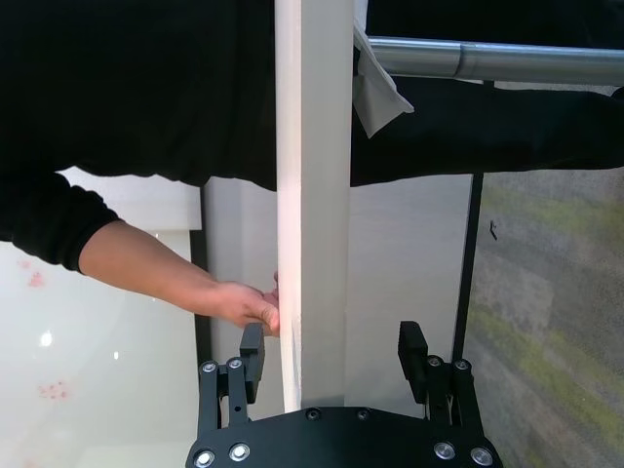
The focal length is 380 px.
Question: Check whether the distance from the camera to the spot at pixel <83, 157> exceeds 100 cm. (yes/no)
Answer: No

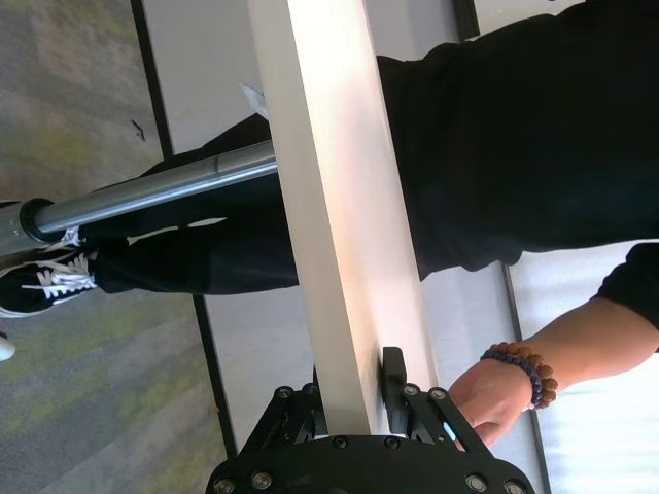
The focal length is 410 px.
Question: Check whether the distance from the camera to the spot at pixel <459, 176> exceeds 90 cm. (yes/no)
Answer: No

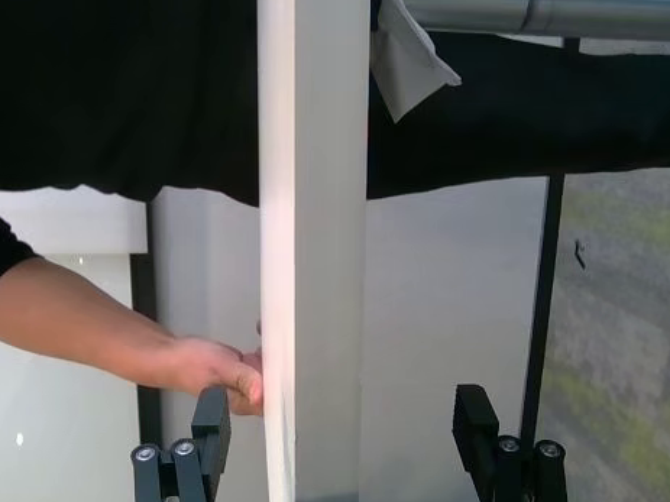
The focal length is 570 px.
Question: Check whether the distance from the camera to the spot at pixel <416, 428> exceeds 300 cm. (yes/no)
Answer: No

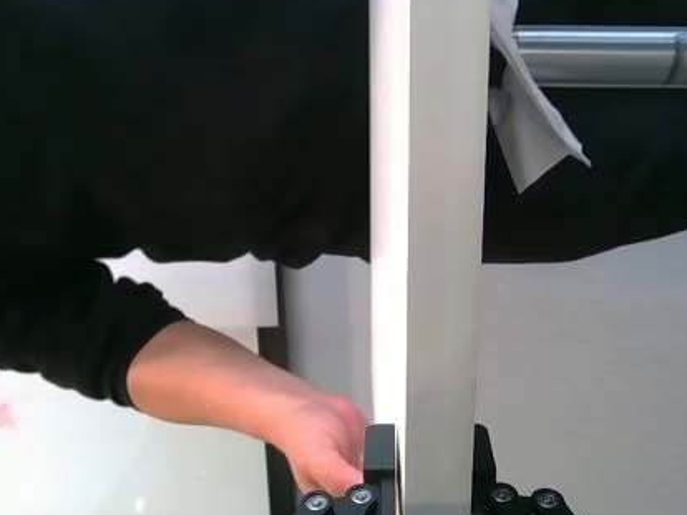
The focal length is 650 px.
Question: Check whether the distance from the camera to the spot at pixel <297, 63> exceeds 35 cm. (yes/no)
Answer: Yes

